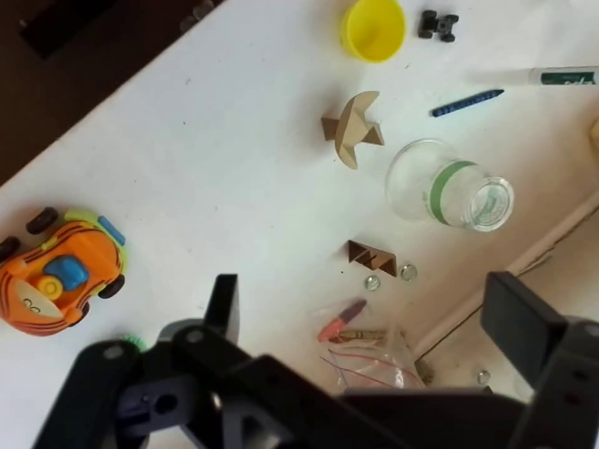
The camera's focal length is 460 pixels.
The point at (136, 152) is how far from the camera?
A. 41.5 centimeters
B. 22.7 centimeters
A
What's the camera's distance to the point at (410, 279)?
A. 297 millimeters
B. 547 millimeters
B
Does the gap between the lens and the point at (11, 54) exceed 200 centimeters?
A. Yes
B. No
B
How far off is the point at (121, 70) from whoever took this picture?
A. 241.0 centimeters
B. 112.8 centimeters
B
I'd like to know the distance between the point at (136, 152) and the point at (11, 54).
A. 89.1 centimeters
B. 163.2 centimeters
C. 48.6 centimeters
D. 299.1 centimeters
A
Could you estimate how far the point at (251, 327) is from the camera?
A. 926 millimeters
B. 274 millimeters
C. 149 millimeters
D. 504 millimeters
D
